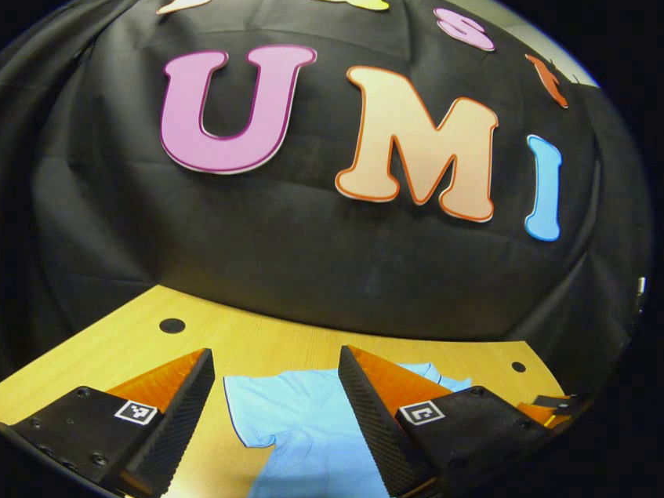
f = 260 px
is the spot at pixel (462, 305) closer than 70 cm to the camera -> yep
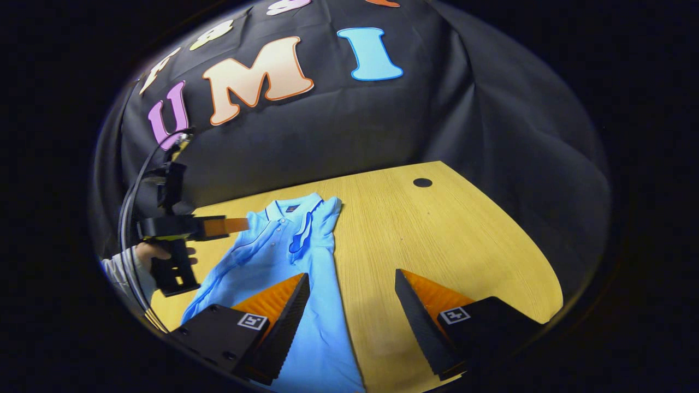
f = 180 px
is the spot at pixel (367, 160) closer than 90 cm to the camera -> yep
